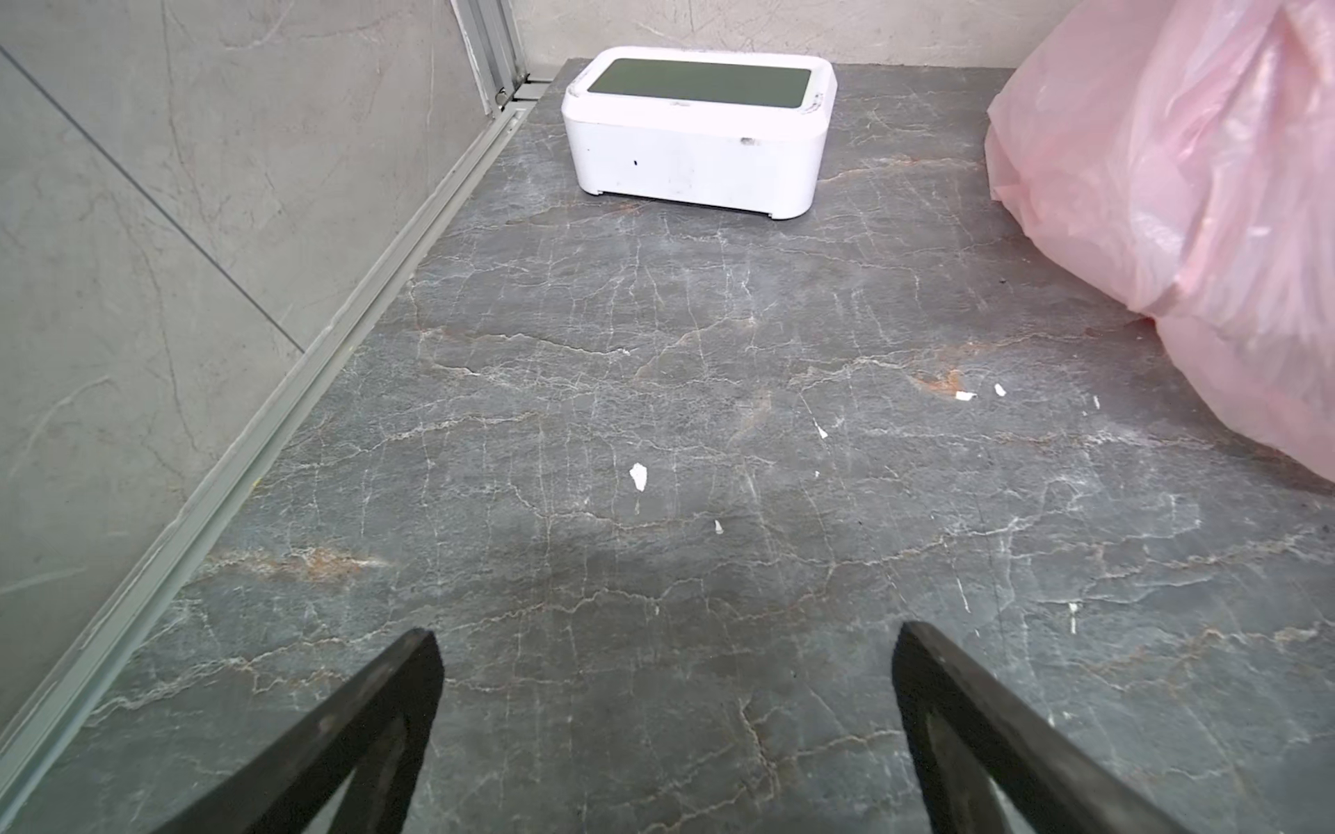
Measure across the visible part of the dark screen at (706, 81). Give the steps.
Physical size ≈ 11.2 cm
Edges: (601, 73), (806, 89)
Size in pixels = sqrt((806 - 601)^2 + (89 - 73)^2) = 206 px
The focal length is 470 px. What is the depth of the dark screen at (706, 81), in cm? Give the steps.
Depth = focal length * physical size / size in pixels = 470 * 11.2 / 206 = 25.6 cm
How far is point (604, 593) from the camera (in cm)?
15.3
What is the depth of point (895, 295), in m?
0.22
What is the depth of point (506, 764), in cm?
13.0
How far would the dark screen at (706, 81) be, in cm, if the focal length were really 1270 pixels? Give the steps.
Depth = focal length * physical size / size in pixels = 1270 * 11.2 / 206 = 69.0 cm
